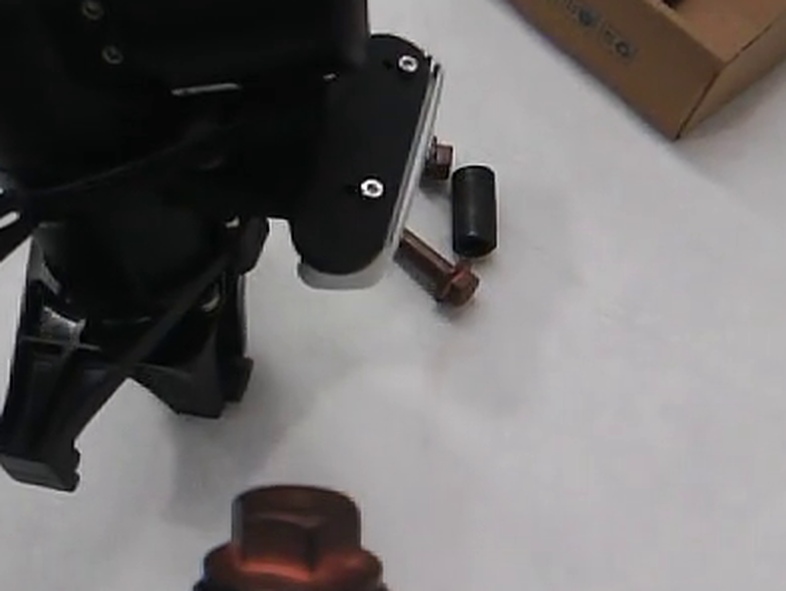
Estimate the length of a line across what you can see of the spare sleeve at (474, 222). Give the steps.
Real size ≈ 3.8 cm
Edge pixels: (474, 166), (474, 258)
Size in the image = 258 - 166 = 92 px
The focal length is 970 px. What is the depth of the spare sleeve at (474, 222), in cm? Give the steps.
Distance from the camera = focal length · real size / size in the image = 970 · 3.8 / 92 = 40.1 cm
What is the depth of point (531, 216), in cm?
40.9
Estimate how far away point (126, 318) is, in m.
0.26
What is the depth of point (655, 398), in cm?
37.7
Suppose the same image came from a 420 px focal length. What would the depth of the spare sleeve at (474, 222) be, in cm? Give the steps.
Distance from the camera = focal length · real size / size in the image = 420 · 3.8 / 92 = 17.3 cm
